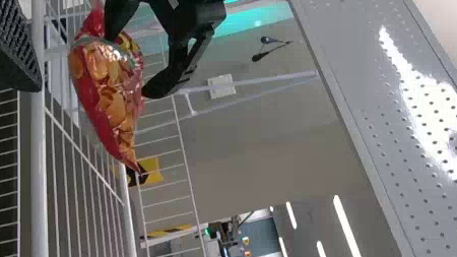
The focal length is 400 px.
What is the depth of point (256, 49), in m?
1.994
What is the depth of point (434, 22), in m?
1.871
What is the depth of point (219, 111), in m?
1.874
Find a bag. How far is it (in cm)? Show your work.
Location: (106, 89)
Opposite edges: (77, 94), (140, 93)
Size in pixels = sqrt((140 - 77)^2 + (94 - 93)^2) = 63 px
Physical size: about 7.7 cm
Depth = focal length * physical size / size in pixels = 400 * 7.7 / 63 = 48.9 cm
